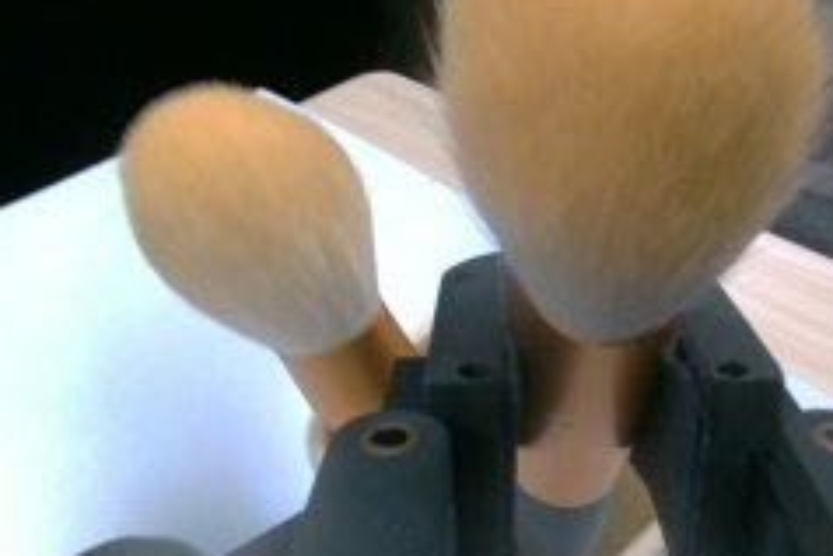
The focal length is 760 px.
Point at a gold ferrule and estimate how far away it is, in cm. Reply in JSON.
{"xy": [341, 379], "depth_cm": 15.1}
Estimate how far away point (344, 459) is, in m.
0.066
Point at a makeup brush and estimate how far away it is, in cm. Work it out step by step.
Position in the image: (243, 190)
Opposite edges: (210, 316), (347, 162)
Apparent size = √((347 - 210)² + (316 - 162)²) = 206 px
Actual size ≈ 3.8 cm
Distance from the camera = focal length × actual size / apparent size = 760 × 3.8 / 206 = 14.0 cm
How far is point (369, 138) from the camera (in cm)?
51.9
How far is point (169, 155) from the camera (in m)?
0.133
